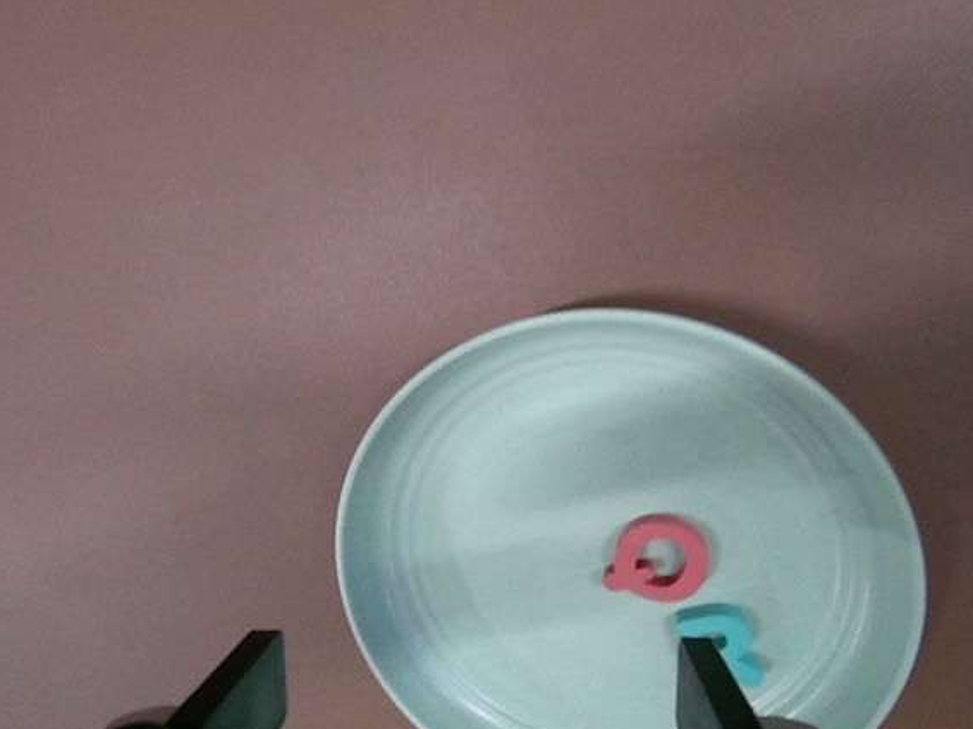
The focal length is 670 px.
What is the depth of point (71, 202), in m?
0.26
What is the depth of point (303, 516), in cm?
27.9
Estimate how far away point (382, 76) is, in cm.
21.9
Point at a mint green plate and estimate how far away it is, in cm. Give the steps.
Pixel: (485, 514)
Endpoints: (362, 649), (889, 467)
Span in pixels = √((889 − 362)² + (649 − 467)²) = 558 px
True span ≈ 19.6 cm
Distance from the camera = focal length × true span / span in pixels = 670 × 19.6 / 558 = 23.5 cm
